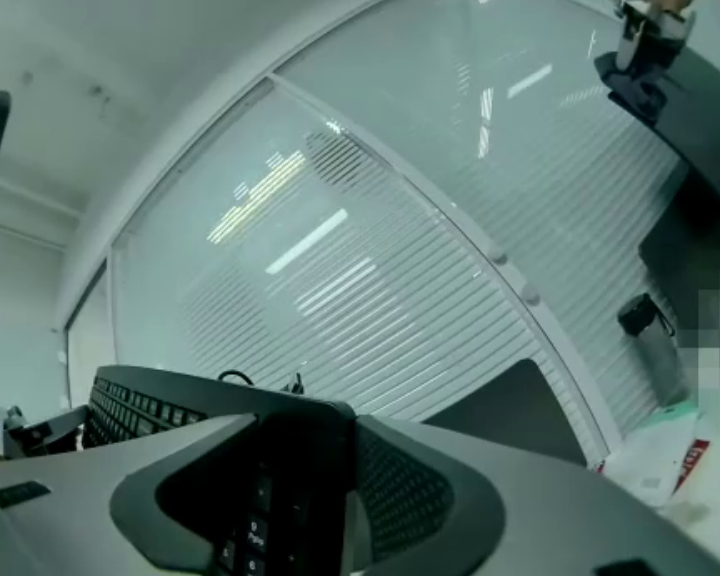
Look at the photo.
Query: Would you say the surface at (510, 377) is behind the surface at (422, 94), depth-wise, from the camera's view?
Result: no
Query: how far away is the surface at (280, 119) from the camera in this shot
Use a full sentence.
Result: The z-distance from the camera to the surface at (280, 119) is 787 mm.
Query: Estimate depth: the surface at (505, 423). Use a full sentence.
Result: From the lens, the surface at (505, 423) is about 354 mm away.
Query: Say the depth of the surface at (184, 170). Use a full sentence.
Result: The estimated depth of the surface at (184, 170) from the camera is 923 mm.
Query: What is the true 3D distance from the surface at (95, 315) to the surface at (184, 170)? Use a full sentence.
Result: The direct distance between the surface at (95, 315) and the surface at (184, 170) works out to 982 mm.
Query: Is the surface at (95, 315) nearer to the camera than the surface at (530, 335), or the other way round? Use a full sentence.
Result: Comparing the surface at (530, 335) and the surface at (95, 315), the smaller distance from the camera belongs to the surface at (530, 335).
